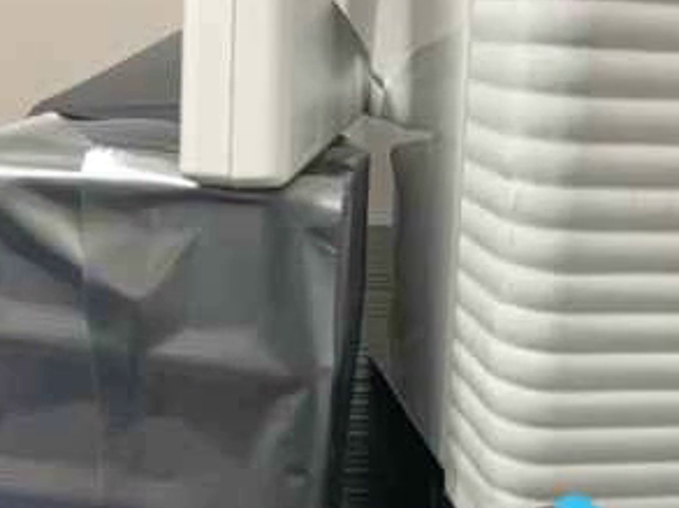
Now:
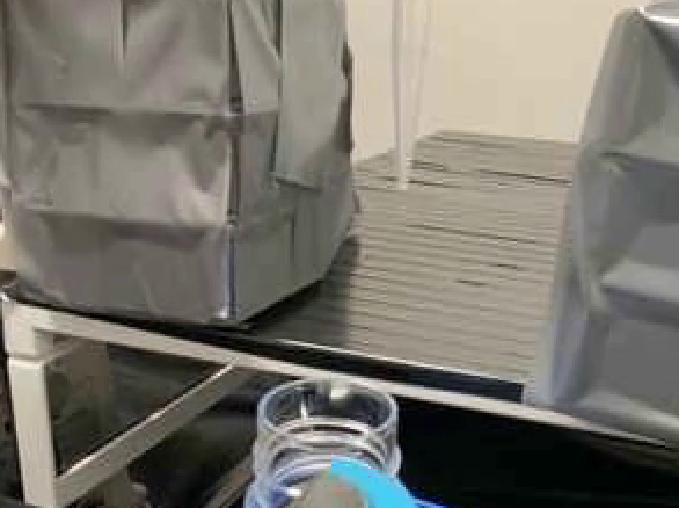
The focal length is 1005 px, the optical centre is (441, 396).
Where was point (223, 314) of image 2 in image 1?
out of view
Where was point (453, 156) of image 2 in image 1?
out of view
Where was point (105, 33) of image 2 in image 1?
out of view
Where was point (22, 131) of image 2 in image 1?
out of view
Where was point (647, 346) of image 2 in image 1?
out of view
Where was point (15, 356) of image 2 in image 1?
out of view
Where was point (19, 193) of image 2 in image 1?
out of view
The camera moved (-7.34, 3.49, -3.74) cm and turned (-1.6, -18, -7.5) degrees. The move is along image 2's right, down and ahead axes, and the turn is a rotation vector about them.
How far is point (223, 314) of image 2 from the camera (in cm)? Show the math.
In image 1: out of view, so can't triangulate
Depth ≈ 34.6 cm
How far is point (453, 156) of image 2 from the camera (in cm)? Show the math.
In image 1: out of view, so can't triangulate
Depth ≈ 71.9 cm
